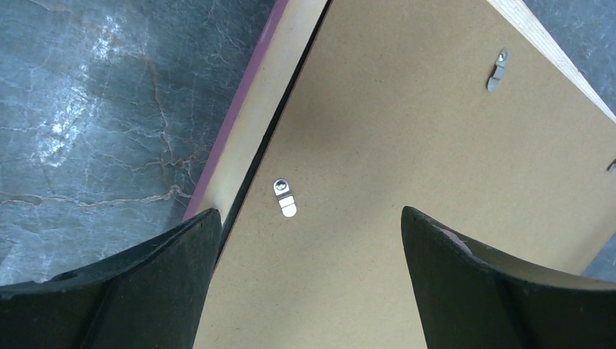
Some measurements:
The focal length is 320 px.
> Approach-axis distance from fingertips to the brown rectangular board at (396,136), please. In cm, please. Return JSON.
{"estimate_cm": 5.1}
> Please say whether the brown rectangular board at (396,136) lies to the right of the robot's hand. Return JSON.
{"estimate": true}
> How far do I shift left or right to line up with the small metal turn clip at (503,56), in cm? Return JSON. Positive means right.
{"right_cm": 11.8}
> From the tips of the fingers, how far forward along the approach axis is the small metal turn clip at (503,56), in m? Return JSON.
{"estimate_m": 0.093}
